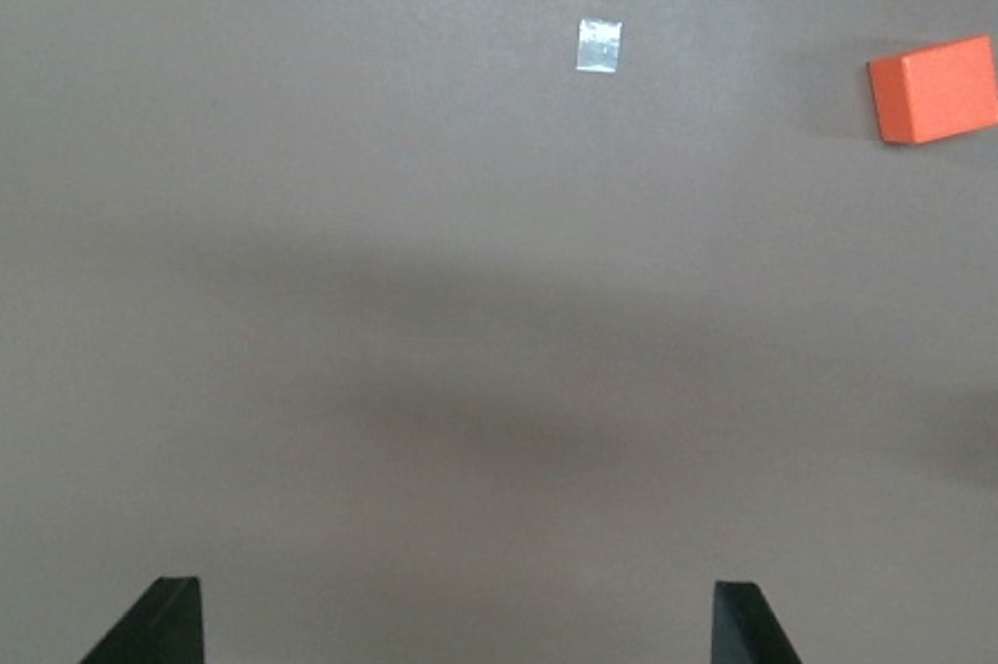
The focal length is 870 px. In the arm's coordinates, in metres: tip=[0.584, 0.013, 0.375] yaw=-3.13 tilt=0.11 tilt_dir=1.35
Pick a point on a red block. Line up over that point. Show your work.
Red block: at (938, 90)
Spot straight below the gripper: (514, 253)
Offset right in the image ≈ 0.235 m
Offset up in the image ≈ 0.094 m
Image right, in the arm's axes = (cos(yaw), sin(yaw)) = (cos(-3.13), sin(-3.13)) = (-1.000, -0.012)
Image up, in the arm's axes = (-sin(yaw), cos(yaw)) = (0.012, -1.000)
Move = offset right × image right + offset up × image up = 0.235 × (-1.000, -0.012) + 0.094 × (0.012, -1.000) = (-0.234, -0.097) m
Goal = tip + move = (0.584, 0.013) + (-0.234, -0.097) = (0.350, -0.084) m
Distance to move = √((-0.234)² + (-0.097)²) = 0.253 m
Lined up to begin with (within 0.02 m)? 0.253 ≥ 0.02, so no
